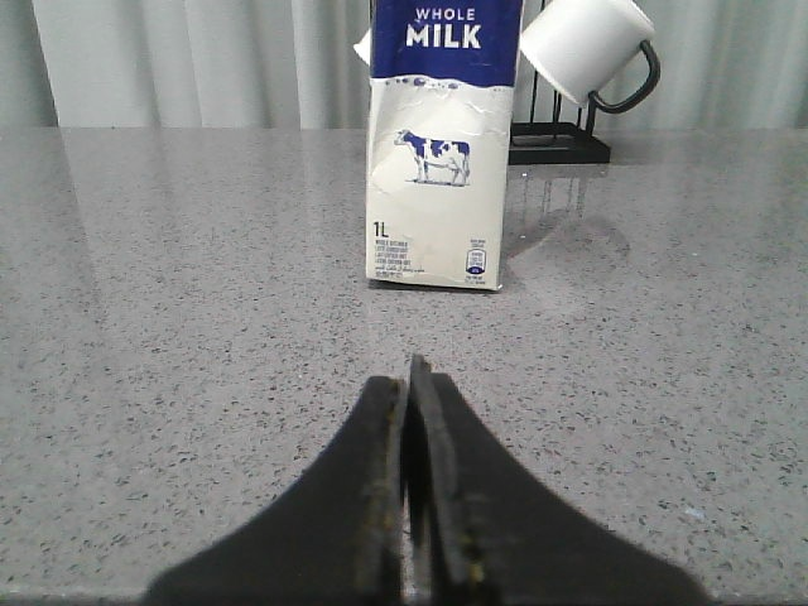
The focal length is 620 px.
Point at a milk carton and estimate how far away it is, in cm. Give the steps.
Position in the image: (445, 56)
Endpoints: (369, 136), (508, 145)
Apparent size = √((508 - 369)² + (145 - 136)²) = 139 px
Real size ≈ 7.0 cm
Distance = focal length · real size / apparent size = 620 · 7.0 / 139 = 31.2 cm
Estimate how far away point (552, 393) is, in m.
0.261
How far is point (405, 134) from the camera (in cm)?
31.5
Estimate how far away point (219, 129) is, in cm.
76.0
